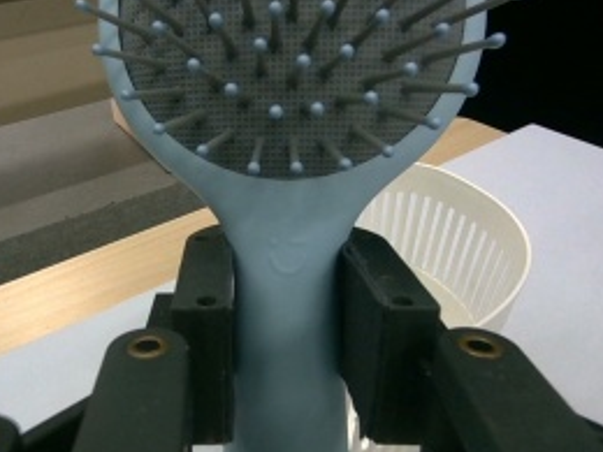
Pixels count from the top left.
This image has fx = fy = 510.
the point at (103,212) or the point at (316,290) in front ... the point at (316,290)
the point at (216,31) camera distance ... 8 centimeters
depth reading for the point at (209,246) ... 9 centimeters
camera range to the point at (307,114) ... 8 centimeters
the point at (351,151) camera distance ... 9 centimeters
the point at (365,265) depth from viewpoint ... 9 centimeters
